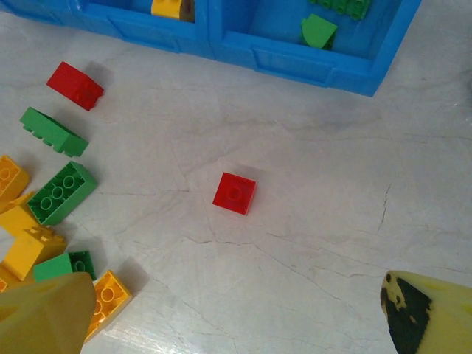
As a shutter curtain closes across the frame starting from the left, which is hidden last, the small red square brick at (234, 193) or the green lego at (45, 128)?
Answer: the small red square brick
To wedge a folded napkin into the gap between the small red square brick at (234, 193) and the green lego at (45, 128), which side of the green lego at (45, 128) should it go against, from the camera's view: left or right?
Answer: right
